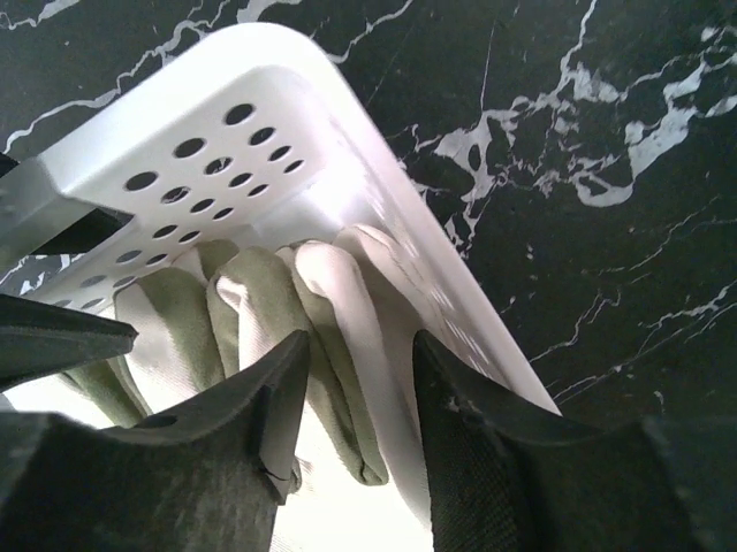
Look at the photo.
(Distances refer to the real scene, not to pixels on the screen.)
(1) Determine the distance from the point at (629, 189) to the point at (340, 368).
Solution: 12.6 cm.
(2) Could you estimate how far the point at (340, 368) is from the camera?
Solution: 14.3 cm.
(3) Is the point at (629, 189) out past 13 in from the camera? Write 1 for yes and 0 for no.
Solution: 0
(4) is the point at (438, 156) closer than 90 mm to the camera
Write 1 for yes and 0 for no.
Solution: 0
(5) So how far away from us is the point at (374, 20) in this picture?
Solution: 17.3 cm.
